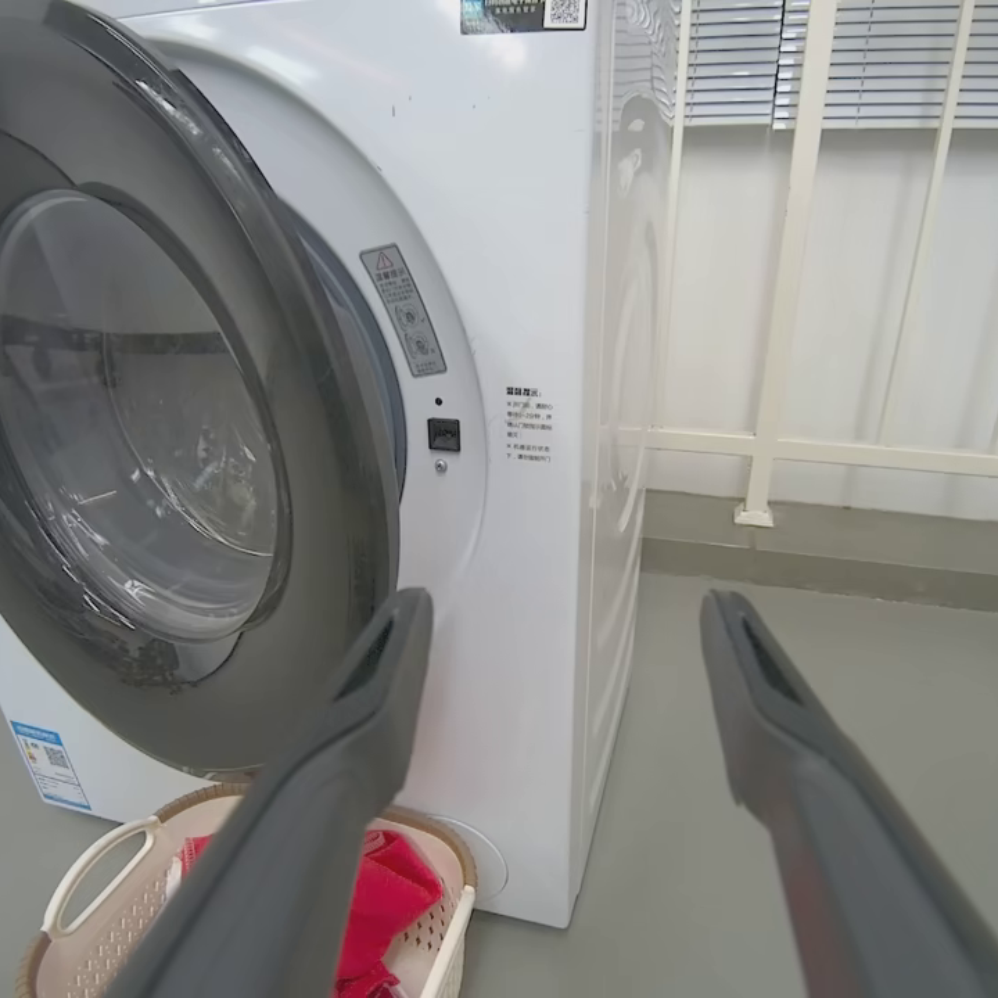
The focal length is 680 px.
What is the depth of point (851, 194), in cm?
114.5
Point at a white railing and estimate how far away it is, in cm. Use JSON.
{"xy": [763, 445], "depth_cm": 122.1}
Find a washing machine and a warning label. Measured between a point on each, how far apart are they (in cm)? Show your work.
Washing machine: pixel (246, 237), depth ≈ 29.9 cm
Warning label: pixel (387, 272), depth ≈ 42.2 cm
Difference in the image plane ≈ 4.3 cm
Depth difference = 42.2 - 29.9 = 12.3 cm
Distance = √(difference in the image plane² + depth difference²) = √(4.3² + 12.3²) = 13.0 cm
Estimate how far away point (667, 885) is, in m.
0.636
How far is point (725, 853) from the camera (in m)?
0.667
